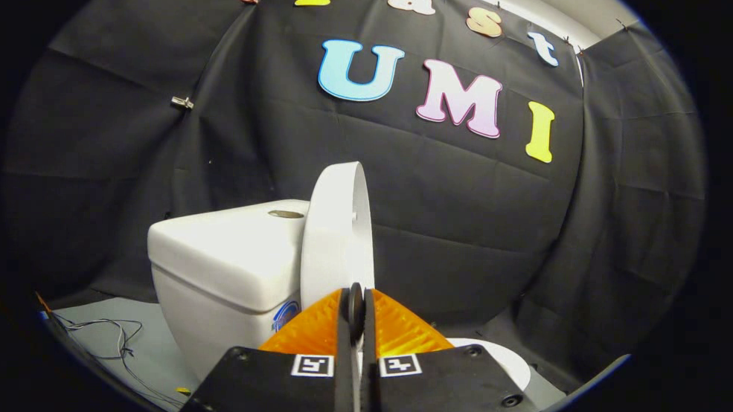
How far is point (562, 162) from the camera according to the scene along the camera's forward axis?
0.85m

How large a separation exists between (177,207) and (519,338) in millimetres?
1697

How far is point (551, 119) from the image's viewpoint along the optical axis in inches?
32.34

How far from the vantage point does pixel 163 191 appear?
693mm

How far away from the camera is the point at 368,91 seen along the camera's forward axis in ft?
2.45

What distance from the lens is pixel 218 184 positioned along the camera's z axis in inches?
30.29

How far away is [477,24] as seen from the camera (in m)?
0.78

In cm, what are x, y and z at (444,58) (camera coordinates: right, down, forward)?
(32.2, -67.1, 77.2)

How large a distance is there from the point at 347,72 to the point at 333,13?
405 mm

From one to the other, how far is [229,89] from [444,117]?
80.5cm

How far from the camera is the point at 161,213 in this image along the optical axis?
0.70 meters

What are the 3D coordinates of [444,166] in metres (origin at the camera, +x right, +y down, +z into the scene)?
(0.267, -0.152, 0.791)

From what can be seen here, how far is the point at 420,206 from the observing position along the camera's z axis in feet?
2.63

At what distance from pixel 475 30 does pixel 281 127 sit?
1.05 meters

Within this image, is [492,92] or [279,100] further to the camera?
[492,92]

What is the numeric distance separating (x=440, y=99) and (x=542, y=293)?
113.8 cm

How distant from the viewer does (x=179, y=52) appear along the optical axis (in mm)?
494

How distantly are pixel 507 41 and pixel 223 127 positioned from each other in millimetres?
1382

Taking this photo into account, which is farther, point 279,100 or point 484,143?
point 484,143

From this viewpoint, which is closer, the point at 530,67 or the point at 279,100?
the point at 279,100

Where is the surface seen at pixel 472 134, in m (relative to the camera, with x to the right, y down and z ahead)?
(0.385, -0.289, 0.791)
